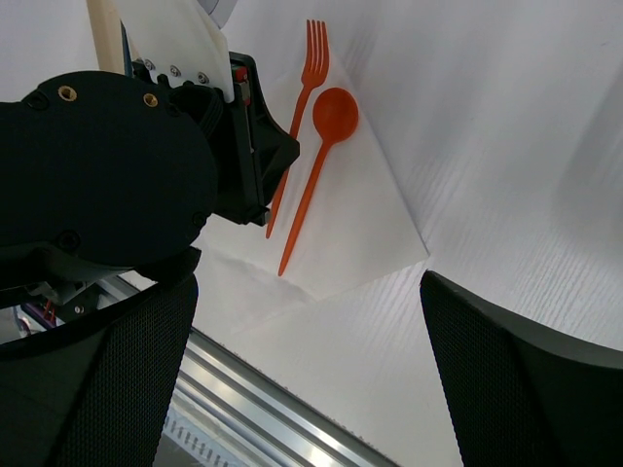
Prompt: Relative to the gripper, is the orange spoon located at [336, 112] on the left?
Response: No

Prompt: Q: how far are the fingertips from the orange fork in inches?
Response: 9.8 in

Prompt: From where this photo was taken, how far away is the orange spoon located at [336, 112] in inches?
Response: 12.5 in

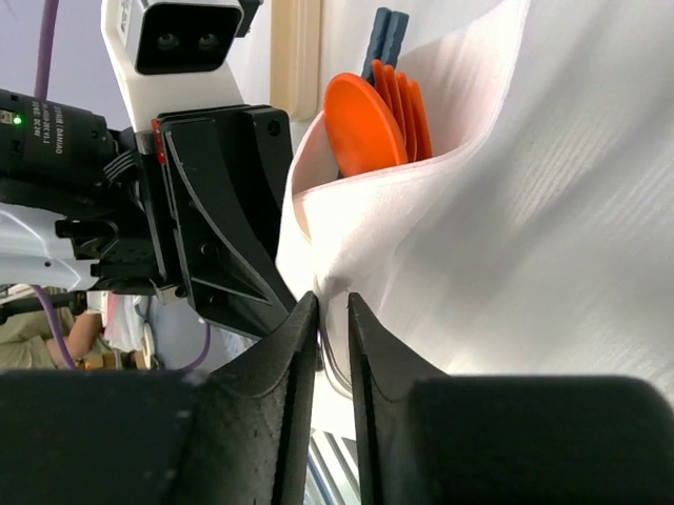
Prompt: Relative to the gripper, is the orange utensil located at [365, 139] on the left?
Response: No

Prompt: From where this photo was taken, how far away is the orange utensil located at [365, 139] in inches?
Response: 4.5 in

